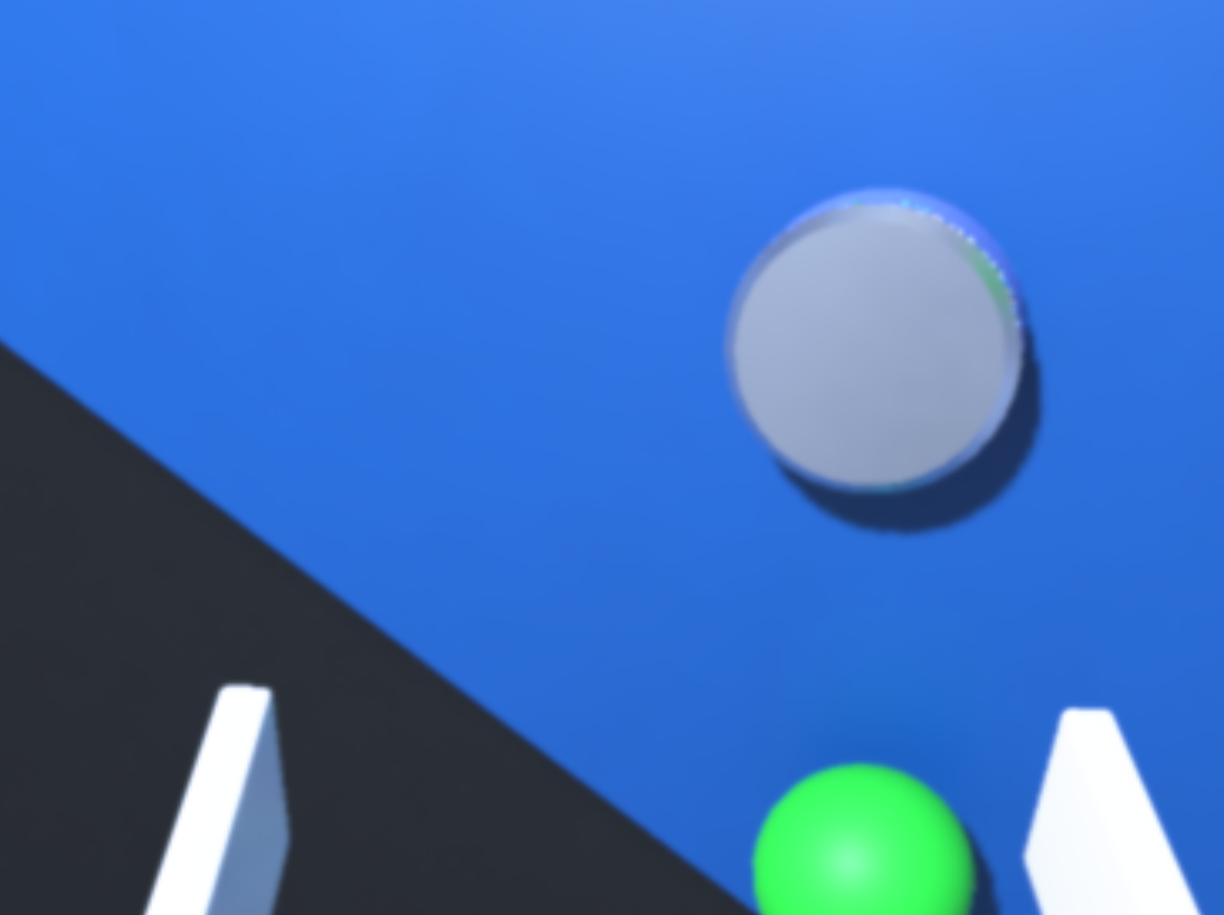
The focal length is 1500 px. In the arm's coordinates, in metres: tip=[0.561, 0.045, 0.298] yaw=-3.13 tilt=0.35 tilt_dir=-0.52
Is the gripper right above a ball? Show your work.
Ball: at (863, 876)
Where the gripper would land: (937, 254)
Offset right in the image ≈ 0.005 m (as if seen from straight overhead; perspective puts the point's pixel left of the landing spot)
Offset up in the image ≈ -0.184 m
Image right, in the arm's axes = (cos(yaw), sin(yaw)) = (cos(-3.13), sin(-3.13)) = (-1.000, -0.012)
Image up, in the arm's axes = (-sin(yaw), cos(yaw)) = (0.012, -1.000)
Move = offset right · image right + offset up · image up = 0.005 · (-1.000, -0.012) + (-0.184) · (0.012, -1.000) = (-0.007, 0.184) m
Goal = tip + move = (0.561, 0.045) + (-0.007, 0.184) = (0.554, 0.229) m
Distance to move = √((-0.007)² + 0.184²) = 0.184 m
Lined up (within 0.02 m)? 0.184 ≥ 0.02, so no
